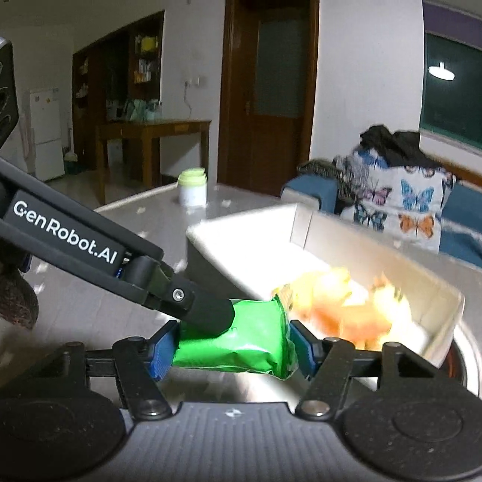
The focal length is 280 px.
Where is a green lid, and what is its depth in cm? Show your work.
Location: (192, 176)
Edge pixels: (178, 177), (206, 176)
Apparent size = √((206 − 178)² + (177 − 176)²) = 28 px
Real size ≈ 5.8 cm
Distance = focal length × real size / apparent size = 280 × 5.8 / 28 = 58.0 cm
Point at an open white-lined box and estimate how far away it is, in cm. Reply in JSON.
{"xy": [308, 228], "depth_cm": 40.4}
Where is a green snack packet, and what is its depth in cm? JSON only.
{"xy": [239, 342], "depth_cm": 12.2}
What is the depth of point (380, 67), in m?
1.375
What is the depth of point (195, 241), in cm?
30.3
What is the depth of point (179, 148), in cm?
265.2
